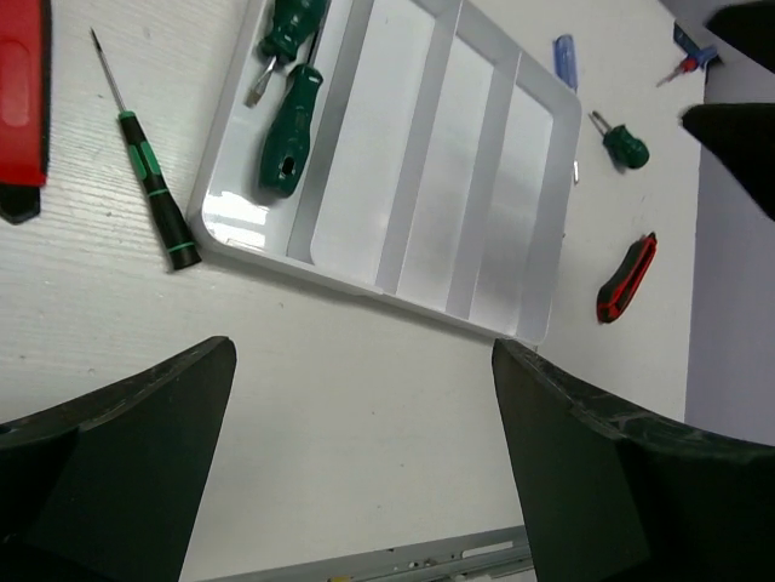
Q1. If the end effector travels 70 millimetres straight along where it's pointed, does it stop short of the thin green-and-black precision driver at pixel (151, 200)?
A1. Yes.

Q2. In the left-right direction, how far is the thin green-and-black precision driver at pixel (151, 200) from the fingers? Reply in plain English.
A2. Taken left-right from the claw, the thin green-and-black precision driver at pixel (151, 200) is located 133 millimetres to the left.

